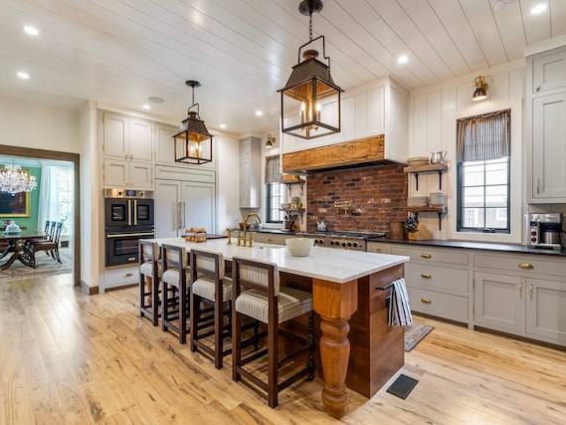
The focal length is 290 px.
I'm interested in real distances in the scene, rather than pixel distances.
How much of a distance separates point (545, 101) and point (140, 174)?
5.31 metres

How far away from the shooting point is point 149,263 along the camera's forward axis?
338cm

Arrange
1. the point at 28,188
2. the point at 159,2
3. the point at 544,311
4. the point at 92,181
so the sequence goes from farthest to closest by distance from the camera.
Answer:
the point at 28,188, the point at 92,181, the point at 544,311, the point at 159,2

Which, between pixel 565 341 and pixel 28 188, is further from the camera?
pixel 28 188

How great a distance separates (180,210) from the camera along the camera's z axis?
5.38 meters

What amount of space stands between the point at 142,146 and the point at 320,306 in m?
4.39

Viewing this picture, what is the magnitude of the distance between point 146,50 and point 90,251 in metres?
3.06

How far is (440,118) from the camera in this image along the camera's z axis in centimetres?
384

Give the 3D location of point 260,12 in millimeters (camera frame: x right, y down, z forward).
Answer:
(-189, -1634, 2405)

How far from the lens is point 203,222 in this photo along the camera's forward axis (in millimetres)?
5760

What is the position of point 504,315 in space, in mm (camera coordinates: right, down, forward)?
(2150, 995, 2902)

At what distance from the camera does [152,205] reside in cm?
497

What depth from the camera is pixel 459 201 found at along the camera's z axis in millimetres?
3749

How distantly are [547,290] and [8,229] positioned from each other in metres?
9.86

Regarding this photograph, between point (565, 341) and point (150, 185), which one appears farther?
point (150, 185)

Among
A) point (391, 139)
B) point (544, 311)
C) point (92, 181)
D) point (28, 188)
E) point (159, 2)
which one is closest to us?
point (159, 2)

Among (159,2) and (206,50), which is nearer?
(159,2)

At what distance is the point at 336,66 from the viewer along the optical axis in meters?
3.37

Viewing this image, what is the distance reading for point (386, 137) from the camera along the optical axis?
143 inches

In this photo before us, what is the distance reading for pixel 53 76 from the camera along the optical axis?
3.52 metres

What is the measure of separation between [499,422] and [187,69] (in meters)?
4.06

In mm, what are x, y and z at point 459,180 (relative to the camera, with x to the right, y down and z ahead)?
(2210, -399, 3749)

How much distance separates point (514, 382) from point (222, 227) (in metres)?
4.99
